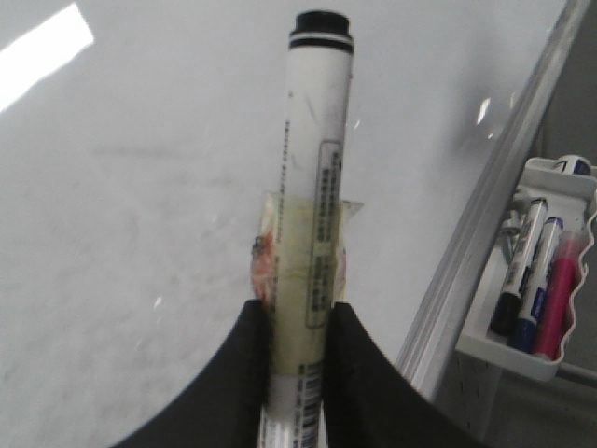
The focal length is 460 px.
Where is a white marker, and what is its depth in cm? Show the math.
Position in the image: (320, 53)
Edge pixels: (274, 227), (338, 233)
Apparent size = √((338 − 274)² + (233 − 227)²) = 64 px
Actual size ≈ 1.4 cm
Distance from the camera = focal length × actual size ÷ apparent size = 460 × 1.4 ÷ 64 = 10.1 cm
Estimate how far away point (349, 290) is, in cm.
19.1
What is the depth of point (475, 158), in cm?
26.0
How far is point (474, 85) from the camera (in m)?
0.284
